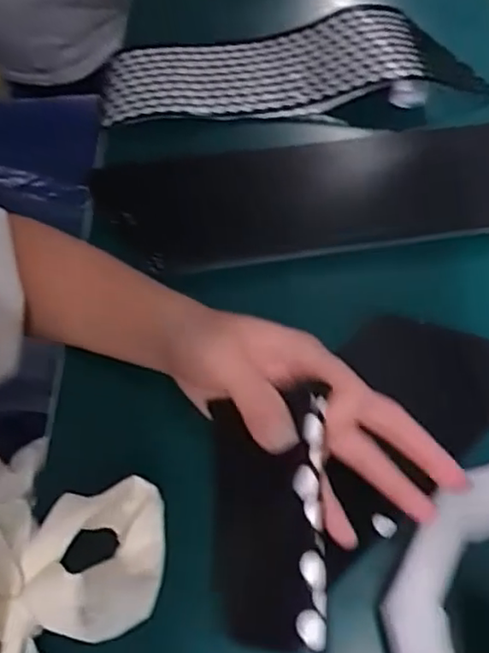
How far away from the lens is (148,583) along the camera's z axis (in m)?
0.33

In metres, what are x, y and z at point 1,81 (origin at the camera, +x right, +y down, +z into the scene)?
(-0.351, -0.354, 0.941)

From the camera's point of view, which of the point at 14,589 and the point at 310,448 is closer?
the point at 310,448

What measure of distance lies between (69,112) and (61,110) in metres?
0.01

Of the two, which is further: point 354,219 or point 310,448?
point 354,219

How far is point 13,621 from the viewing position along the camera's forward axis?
0.29 metres

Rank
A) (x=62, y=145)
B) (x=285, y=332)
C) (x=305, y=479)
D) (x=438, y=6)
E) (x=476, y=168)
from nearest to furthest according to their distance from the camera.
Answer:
(x=305, y=479), (x=285, y=332), (x=476, y=168), (x=438, y=6), (x=62, y=145)

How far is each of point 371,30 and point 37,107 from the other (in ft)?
1.54

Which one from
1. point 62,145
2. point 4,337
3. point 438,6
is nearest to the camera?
point 4,337

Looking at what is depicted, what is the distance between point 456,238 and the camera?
43.5cm

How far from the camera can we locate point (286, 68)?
1.745 feet

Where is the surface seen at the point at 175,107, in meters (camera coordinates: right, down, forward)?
(-0.056, -0.180, 0.527)

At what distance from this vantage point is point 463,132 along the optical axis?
48.5 centimetres

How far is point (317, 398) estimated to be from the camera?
0.25 m

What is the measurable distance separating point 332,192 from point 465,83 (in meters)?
0.14

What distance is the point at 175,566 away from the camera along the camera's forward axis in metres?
0.41

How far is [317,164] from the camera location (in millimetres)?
489

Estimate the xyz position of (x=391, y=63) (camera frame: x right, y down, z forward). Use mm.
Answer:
(118, -211, 504)

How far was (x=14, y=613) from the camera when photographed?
0.967 ft

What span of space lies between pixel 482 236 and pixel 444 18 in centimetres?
23.5

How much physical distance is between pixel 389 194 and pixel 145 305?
25.2cm

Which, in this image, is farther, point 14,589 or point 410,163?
point 410,163

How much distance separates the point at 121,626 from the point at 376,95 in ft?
1.38
